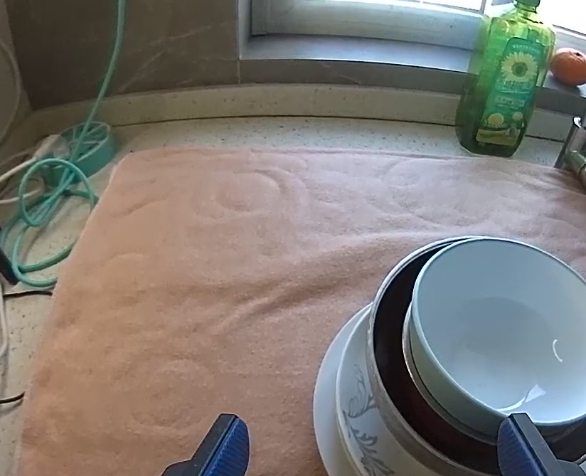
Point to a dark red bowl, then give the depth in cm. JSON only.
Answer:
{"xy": [418, 402], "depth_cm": 16.6}

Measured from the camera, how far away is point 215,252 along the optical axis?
1.241 feet

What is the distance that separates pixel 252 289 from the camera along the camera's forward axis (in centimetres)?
34.8

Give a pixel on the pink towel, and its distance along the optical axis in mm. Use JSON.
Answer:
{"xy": [240, 288], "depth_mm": 349}

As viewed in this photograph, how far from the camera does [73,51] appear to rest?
1.811ft

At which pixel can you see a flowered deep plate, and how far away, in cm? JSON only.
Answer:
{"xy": [382, 459], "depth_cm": 21.9}

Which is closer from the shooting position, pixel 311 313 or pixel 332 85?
pixel 311 313

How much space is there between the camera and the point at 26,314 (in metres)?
0.38

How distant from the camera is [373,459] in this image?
0.711ft

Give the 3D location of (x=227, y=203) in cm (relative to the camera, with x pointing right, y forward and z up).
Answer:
(-6.5, 42.5, 3.4)

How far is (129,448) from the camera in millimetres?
259

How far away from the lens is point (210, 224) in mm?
403

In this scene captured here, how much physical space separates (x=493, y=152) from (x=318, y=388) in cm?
44.2

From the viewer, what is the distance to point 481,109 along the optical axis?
1.668ft

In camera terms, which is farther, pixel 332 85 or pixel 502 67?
pixel 332 85

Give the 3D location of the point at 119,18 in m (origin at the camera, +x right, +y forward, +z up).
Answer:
(-0.210, 0.437, 0.258)

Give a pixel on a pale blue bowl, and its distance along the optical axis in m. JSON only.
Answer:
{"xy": [514, 341], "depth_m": 0.200}

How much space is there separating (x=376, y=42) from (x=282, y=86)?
6.80 inches

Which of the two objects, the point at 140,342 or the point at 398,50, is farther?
the point at 398,50

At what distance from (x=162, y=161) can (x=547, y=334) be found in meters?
0.42

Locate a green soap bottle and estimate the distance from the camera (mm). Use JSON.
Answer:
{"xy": [507, 75], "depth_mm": 465}

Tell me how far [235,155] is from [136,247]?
16.2 centimetres
